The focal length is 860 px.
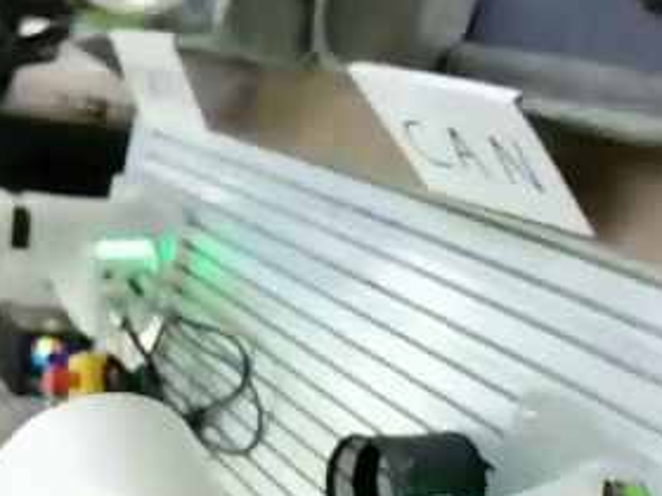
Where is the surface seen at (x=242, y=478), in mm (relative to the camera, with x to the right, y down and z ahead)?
(-98, 254, 928)

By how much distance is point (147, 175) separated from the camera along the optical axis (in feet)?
3.90

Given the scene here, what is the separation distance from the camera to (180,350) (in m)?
1.06

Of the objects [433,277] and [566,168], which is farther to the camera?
[433,277]

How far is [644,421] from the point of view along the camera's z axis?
0.55 meters

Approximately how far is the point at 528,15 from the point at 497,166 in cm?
10.9

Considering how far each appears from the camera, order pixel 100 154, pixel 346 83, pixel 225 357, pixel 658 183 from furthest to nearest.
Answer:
pixel 100 154 > pixel 225 357 > pixel 346 83 > pixel 658 183

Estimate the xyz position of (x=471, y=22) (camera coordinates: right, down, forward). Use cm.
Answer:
(8.4, -13.6, 50.4)

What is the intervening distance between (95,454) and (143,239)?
30.95 inches

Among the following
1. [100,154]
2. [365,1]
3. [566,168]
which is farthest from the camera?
[100,154]

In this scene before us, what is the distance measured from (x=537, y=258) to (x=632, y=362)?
117mm

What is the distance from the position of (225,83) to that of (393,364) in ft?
0.94

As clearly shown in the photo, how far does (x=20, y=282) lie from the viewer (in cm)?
106.0

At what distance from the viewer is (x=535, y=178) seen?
0.40 metres

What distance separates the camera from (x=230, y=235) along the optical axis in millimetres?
998

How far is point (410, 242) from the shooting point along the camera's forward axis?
761mm

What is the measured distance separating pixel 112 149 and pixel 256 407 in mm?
1440

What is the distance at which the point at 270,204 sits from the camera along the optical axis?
93.8cm

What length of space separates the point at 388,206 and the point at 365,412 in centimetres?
18.9

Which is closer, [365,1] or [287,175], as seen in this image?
[365,1]

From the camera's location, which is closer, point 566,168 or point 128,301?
point 566,168

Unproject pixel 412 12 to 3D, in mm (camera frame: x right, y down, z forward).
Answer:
(50, -146, 521)

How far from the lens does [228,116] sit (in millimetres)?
736
